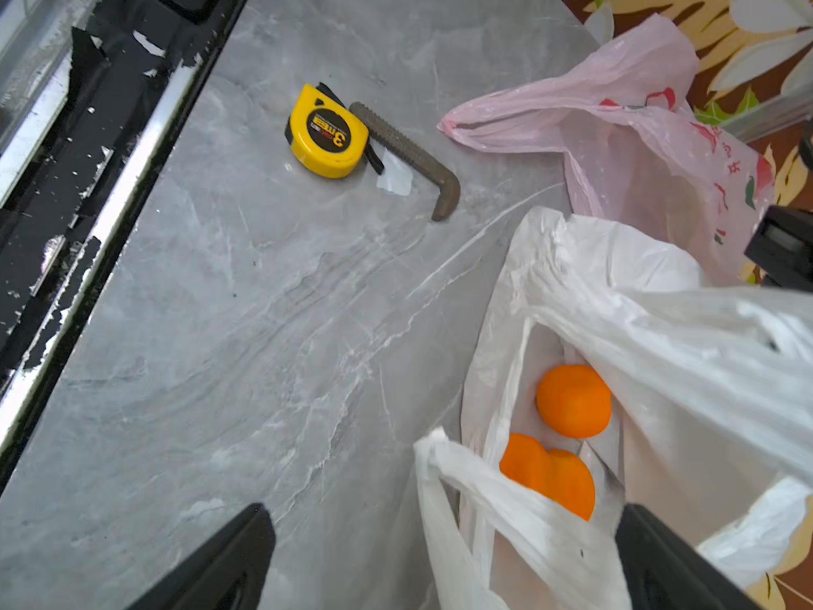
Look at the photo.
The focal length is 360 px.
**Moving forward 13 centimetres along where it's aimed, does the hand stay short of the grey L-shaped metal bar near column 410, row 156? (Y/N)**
Y

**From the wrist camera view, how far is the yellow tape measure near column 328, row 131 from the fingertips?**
28.6 centimetres

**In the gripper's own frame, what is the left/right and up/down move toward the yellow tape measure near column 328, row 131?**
9.5 centimetres left; 8.6 centimetres up

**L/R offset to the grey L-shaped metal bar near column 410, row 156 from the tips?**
3.5 centimetres left

